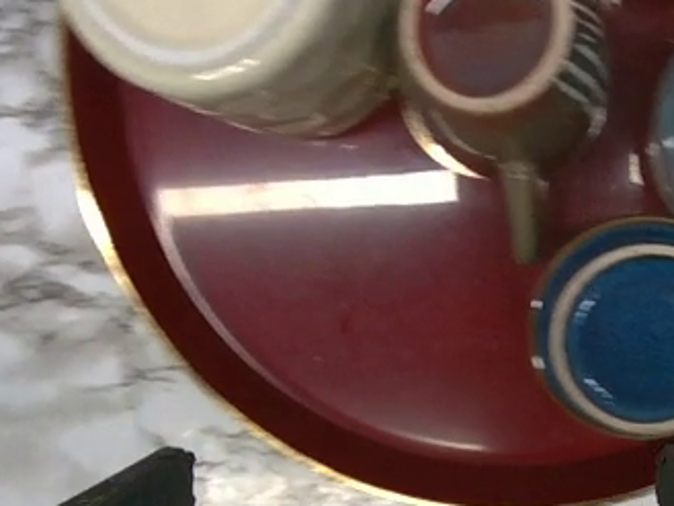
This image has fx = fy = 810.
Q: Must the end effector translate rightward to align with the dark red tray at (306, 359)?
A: no
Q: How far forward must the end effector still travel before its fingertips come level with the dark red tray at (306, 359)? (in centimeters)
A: 11.8 centimetres
